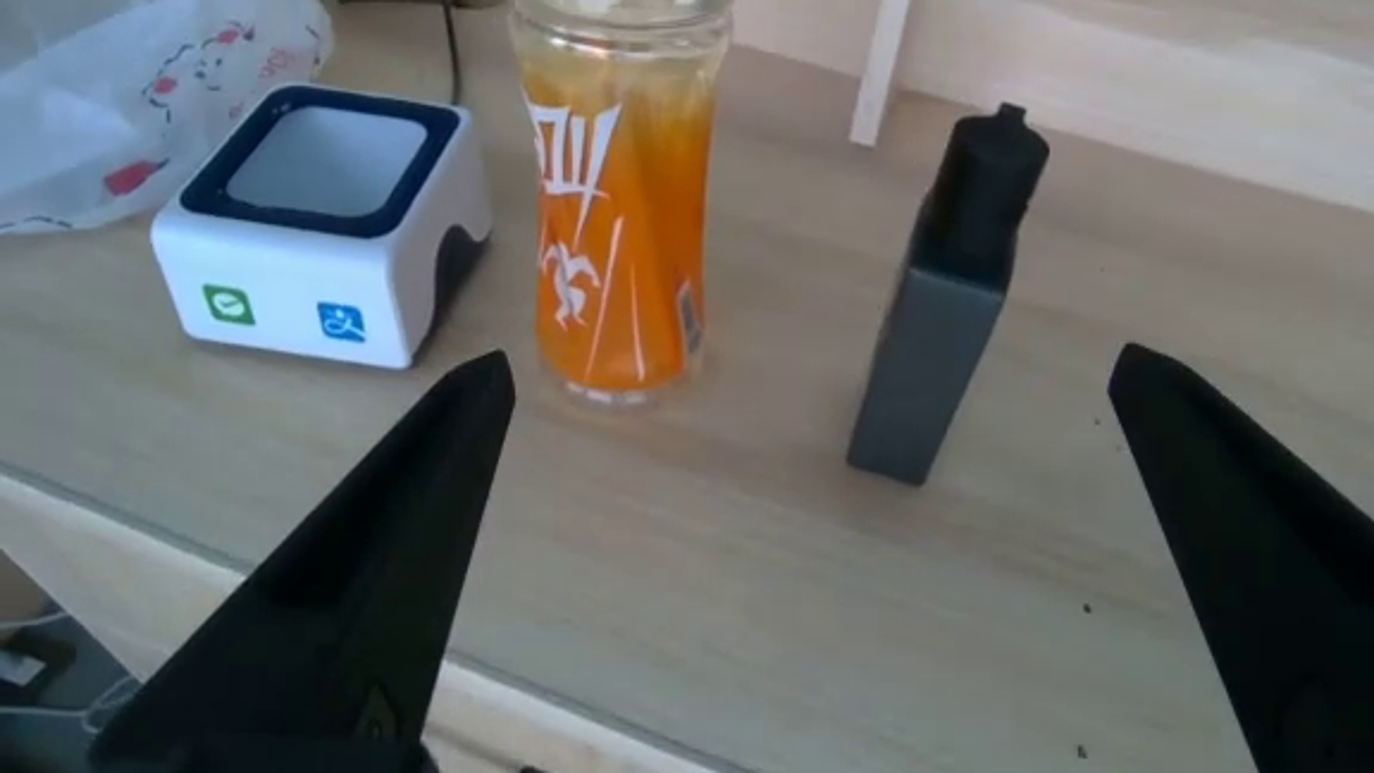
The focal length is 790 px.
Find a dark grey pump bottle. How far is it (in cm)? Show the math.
Pixel: (945, 299)
Edges: (900, 275), (999, 308)
Size in pixels = sqrt((999 - 900)^2 + (308 - 275)^2) = 104 px
True size ≈ 3.2 cm
Distance = focal length * true size / size in pixels = 790 * 3.2 / 104 = 24.3 cm
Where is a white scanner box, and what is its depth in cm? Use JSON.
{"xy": [311, 227], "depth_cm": 30.5}
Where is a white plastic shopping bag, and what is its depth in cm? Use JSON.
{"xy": [144, 84], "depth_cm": 38.3}
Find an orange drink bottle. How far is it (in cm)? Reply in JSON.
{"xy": [616, 192], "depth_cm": 25.1}
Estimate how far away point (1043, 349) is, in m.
0.40
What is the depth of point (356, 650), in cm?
7.3
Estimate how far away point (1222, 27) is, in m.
0.49
